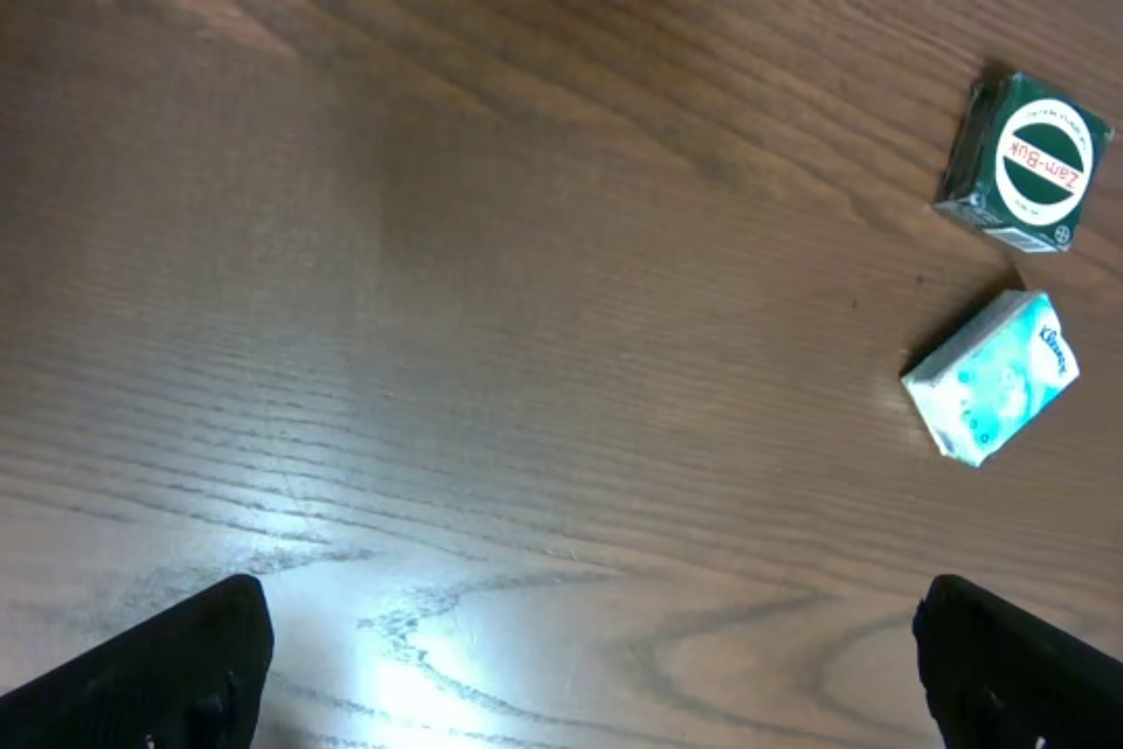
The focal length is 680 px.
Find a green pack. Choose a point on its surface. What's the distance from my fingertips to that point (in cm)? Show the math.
Where the fingertips would meet: at (579, 615), depth ≈ 9.5 cm
Green pack: at (1020, 179), depth ≈ 30.7 cm
Ahead = object depth - fingertip depth = 30.7 - 9.5 = 21.2 cm
Right of the fingertips ≈ 20.0 cm
Down from the fingertips ≈ -12.4 cm
Total distance = √(ahead² + right² + down²) = √(21.2² + 20.0² + (-12.4)²) = 31.7 cm
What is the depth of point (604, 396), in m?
0.29
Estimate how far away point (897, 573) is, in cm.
35.2
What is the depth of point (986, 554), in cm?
36.7
